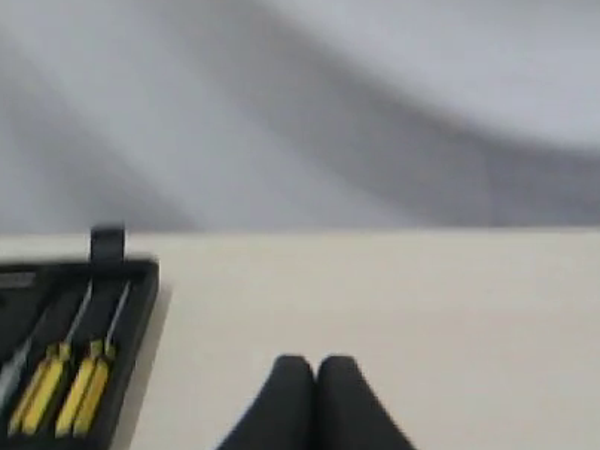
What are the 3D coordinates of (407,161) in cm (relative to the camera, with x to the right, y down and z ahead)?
(13.2, -7.8, 90.7)

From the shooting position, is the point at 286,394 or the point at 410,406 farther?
the point at 410,406

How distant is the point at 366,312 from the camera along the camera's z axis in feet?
1.751

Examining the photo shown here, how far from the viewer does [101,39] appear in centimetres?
84.4

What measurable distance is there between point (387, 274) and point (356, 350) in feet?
0.351

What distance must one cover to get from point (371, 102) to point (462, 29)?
132 mm

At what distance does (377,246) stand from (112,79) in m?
0.420

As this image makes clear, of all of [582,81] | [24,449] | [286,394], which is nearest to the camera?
[286,394]

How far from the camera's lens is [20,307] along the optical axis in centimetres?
49.0

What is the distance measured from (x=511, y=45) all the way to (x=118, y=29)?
44.0 cm

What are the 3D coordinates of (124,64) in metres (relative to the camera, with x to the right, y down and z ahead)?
(-0.206, -0.187, 0.859)

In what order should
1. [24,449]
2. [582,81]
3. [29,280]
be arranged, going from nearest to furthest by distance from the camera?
[24,449], [29,280], [582,81]

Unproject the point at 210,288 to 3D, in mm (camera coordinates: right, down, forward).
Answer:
(-69, 49, 568)

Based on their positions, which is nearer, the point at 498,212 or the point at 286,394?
the point at 286,394

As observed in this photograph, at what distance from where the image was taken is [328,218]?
947 millimetres

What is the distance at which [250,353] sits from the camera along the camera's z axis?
1.605 ft

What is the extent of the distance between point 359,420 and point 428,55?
76.5 centimetres

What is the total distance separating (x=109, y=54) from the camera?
853mm

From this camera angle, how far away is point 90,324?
0.482m

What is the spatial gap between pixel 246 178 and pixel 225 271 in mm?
343

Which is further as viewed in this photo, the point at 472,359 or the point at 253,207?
the point at 253,207

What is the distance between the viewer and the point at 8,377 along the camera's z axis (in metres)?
0.429

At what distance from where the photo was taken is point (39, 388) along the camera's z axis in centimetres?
42.2
